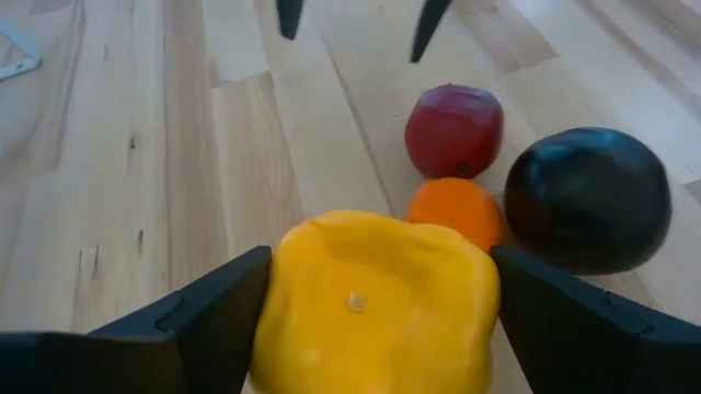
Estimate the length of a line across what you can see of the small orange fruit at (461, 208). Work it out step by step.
Real span ≈ 3.8 cm
Opposite edges: (417, 191), (502, 225)
Span in the image = √((502 − 417)² + (225 − 191)²) = 92 px
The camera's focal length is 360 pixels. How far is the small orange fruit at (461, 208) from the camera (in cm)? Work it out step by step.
Depth = focal length × real span / span in the image = 360 × 3.8 / 92 = 14.9 cm
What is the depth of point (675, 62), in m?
0.203
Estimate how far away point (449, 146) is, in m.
0.157
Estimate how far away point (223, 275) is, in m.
0.082
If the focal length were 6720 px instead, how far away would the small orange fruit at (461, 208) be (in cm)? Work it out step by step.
Depth = focal length × real span / span in the image = 6720 × 3.8 / 92 = 277.6 cm
